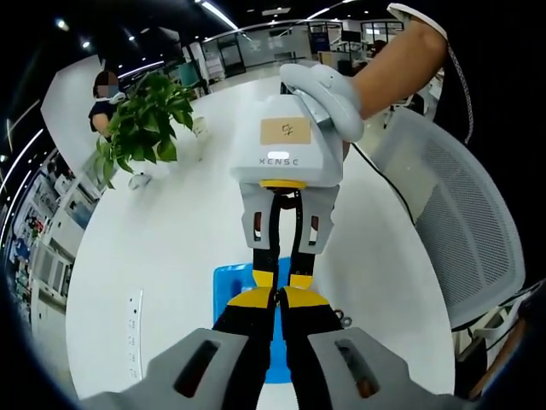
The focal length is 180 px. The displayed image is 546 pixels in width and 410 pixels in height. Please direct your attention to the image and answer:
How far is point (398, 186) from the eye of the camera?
375 mm

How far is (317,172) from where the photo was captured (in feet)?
0.282

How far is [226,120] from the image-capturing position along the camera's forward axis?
0.732 metres

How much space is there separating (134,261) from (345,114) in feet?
1.659

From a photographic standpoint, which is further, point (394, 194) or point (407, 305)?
point (394, 194)

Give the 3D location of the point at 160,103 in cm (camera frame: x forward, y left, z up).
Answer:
(36.6, 32.4, 28.4)

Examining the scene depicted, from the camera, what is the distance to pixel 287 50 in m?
4.090

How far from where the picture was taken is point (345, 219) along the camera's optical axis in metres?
0.314

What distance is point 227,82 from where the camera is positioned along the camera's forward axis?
407.0cm

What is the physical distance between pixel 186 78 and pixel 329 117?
1.758 m

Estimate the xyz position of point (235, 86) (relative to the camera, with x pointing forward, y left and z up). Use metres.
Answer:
(1.292, 0.365, 1.033)

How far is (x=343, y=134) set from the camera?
89 mm

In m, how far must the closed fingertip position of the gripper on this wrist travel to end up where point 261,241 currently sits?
0.058

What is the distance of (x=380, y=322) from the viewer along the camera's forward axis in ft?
0.622

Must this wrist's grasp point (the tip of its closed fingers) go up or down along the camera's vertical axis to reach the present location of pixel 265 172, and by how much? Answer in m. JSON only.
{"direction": "up", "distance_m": 0.075}

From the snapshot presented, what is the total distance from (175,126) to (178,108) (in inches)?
25.39

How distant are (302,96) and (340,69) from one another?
5.319 meters

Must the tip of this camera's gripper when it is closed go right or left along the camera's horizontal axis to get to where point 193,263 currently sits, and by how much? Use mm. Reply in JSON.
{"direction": "left", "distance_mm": 167}

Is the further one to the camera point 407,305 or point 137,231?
point 137,231

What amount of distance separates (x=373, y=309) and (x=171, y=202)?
1.711ft

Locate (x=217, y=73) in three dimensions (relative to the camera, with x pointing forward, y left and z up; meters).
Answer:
(4.262, 1.853, 4.071)

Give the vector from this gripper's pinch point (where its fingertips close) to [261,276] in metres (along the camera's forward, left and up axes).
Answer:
(0.048, 0.018, -0.009)

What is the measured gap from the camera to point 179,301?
0.263m

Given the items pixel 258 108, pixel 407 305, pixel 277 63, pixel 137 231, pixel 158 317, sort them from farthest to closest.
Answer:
1. pixel 277 63
2. pixel 137 231
3. pixel 158 317
4. pixel 407 305
5. pixel 258 108

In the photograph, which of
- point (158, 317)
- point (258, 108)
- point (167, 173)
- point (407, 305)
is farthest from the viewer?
point (167, 173)

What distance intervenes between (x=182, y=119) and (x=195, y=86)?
4.329 ft

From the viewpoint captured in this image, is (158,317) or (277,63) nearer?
(158,317)
